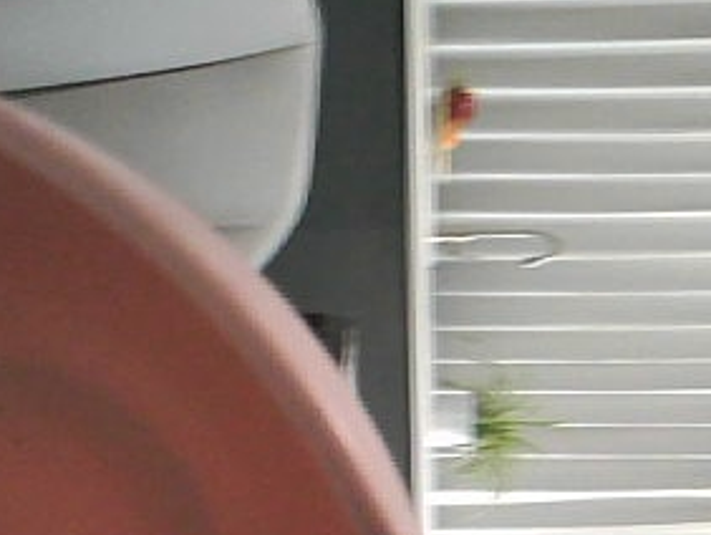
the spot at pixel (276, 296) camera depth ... 110 mm.
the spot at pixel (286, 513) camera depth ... 141 mm.
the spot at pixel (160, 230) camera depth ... 97 mm.
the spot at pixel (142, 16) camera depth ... 1030 mm.
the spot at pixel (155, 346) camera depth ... 140 mm.
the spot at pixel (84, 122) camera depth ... 1079 mm.
